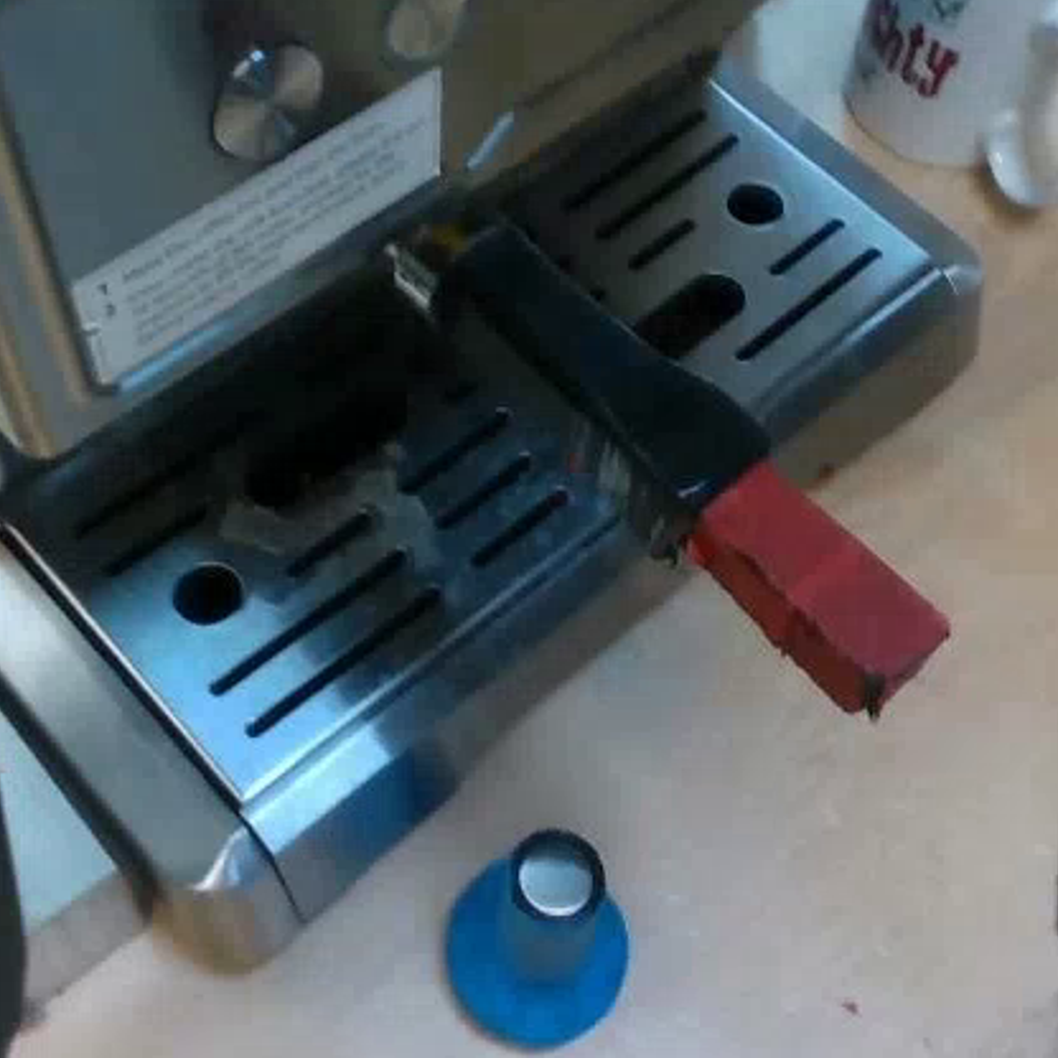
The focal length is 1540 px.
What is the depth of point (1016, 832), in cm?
46.2
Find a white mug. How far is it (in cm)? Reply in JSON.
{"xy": [985, 3], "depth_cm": 53.5}
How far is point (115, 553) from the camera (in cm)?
42.9
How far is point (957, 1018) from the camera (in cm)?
43.2
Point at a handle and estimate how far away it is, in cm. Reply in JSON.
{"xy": [606, 375], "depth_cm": 29.7}
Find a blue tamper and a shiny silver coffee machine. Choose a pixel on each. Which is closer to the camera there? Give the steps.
Blue tamper: at (537, 934), depth ≈ 37.7 cm
Shiny silver coffee machine: at (59, 118), depth ≈ 19.4 cm
Depths: 19.4 < 37.7
Answer: shiny silver coffee machine
